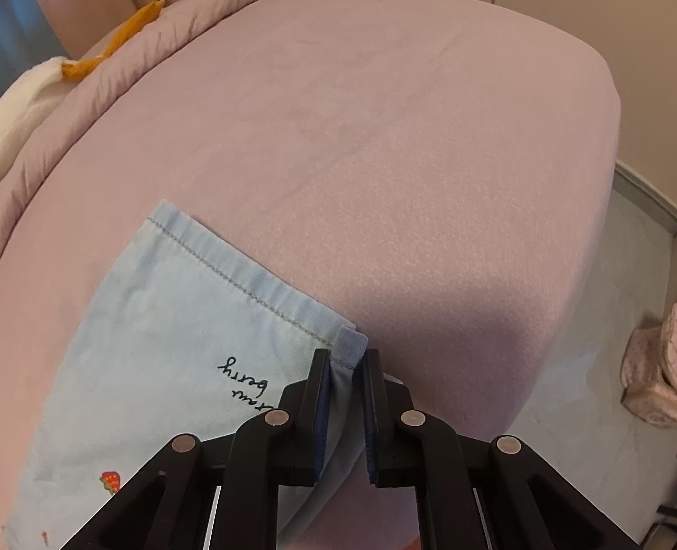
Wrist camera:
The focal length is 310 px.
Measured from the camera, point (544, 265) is 0.11 m away.
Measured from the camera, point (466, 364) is 0.10 m away.
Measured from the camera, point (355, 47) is 0.22 m away.
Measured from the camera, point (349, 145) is 0.16 m away.
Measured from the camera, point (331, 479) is 0.09 m away.
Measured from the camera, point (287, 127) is 0.18 m away.
